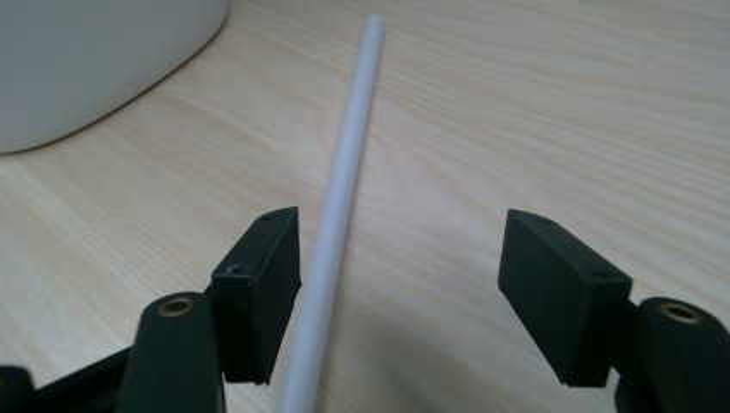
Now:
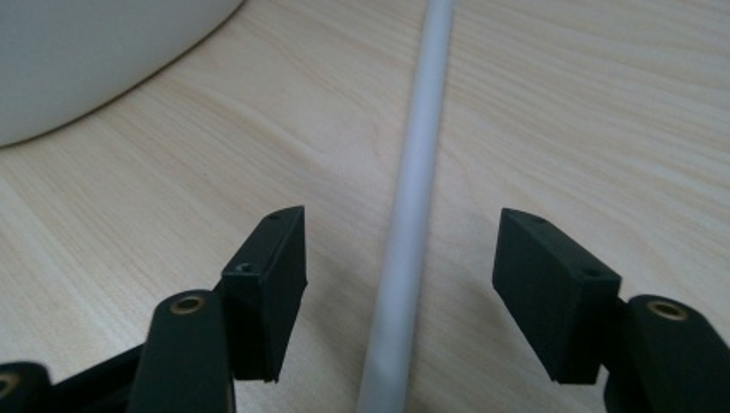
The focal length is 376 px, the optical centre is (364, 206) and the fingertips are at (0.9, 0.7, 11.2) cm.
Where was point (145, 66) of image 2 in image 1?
[140, 83]
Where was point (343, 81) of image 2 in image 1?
[297, 88]
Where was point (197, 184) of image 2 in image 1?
[184, 170]
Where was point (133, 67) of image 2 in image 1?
[131, 84]
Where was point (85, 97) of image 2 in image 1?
[93, 108]
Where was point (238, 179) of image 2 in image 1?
[216, 165]
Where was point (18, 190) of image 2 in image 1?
[42, 180]
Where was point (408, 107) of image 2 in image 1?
[345, 105]
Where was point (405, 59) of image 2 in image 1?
[346, 69]
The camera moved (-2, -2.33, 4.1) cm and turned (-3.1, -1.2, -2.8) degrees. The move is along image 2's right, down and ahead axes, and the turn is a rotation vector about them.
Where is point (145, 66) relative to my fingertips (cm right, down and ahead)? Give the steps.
In image 1: (140, 83)
Lens distortion: small
Without the rotation = (140, 83) rotated by (3.1, 1.2, 2.8) degrees = (153, 51)
Parallax in y = 51 - 66 = -15 px
Pixels from centre = 51 - 206 = -155 px
Depth = (focal length × move down - pixels from centre × move ahead) / parallax = (376 × (-2.33) - (-155) × 4.1) / (-15) = (-876.08 - (-635.5)) / (-15) = -240.58 / (-15) = 16.0 cm
Right of the camera = (x - centre x) × depth / focal length = (145 - 364) × 16.0 / 376 = -9.3 cm
Down from the camera = (y - centre y) × depth / focal length = (66 - 206) × 16.0 / 376 = -6.0 cm
From the fingertips = (right, down, depth) - fingertips = (-9.3, -6.0, 16.0) - (0.9, 0.7, 11.2) = (-10.2, -6.7, 4.8) cm
Would closing now pinch that exact spot? no
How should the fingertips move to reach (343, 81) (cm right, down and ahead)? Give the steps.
In image 1: (297, 88)
Lens distortion: small
Without the rotation = (297, 88) rotated by (3.1, 1.2, 2.8) degrees = (310, 63)
Parallax in x = 310 - 343 = -33 px
Pixels from centre = 310 - 364 = -54 px
Depth = (focal length × move right - pixels from centre × move ahead) / parallax = (376 × (-2) - (-54) × 4.1) / (-33) = (-752 - (-221.4)) / (-33) = -530.6 / (-33) = 16.1 cm
Right of the camera = (x - centre x) × depth / focal length = (343 - 364) × 16.1 / 376 = -0.9 cm
Down from the camera = (y - centre y) × depth / focal length = (81 - 206) × 16.1 / 376 = -5.4 cm
From the fingertips = (right, down, depth) - fingertips = (-0.9, -5.4, 16.1) - (0.9, 0.7, 11.2) = (-1.8, -6.1, 4.9) cm
Would closing now pinch that exact spot? no
